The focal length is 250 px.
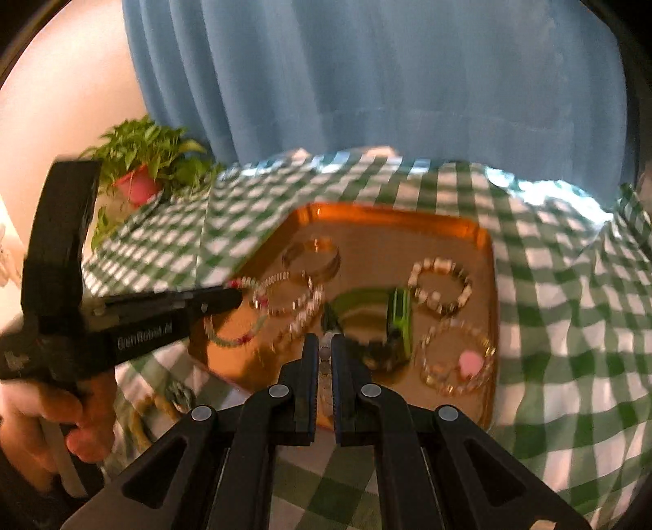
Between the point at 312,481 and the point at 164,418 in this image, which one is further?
the point at 164,418

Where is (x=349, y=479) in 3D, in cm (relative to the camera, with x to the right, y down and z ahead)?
(1.5, 12.0, 11.2)

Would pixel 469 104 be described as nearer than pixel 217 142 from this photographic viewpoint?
Yes

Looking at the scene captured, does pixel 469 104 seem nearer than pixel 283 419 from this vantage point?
No

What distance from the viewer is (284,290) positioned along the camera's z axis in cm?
24.7

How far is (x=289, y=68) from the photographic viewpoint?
0.385 m

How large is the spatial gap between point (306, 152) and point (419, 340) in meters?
0.519

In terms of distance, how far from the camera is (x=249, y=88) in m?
0.437

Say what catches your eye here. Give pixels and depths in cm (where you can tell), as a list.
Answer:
- pale beaded bracelet [325,350]
- pink-charm bracelet [459,361]
- potted plant [141,179]: 49.5 cm

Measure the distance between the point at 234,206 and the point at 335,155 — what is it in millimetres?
241

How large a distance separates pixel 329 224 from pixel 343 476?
282 mm

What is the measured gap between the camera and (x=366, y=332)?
0.195m

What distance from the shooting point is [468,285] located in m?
0.196

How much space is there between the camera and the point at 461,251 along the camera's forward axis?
0.790ft

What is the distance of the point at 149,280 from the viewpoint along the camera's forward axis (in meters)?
0.317

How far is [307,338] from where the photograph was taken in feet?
0.377

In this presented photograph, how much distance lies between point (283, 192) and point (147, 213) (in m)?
0.419

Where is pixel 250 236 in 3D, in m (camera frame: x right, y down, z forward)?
(-0.101, -0.055, 0.328)
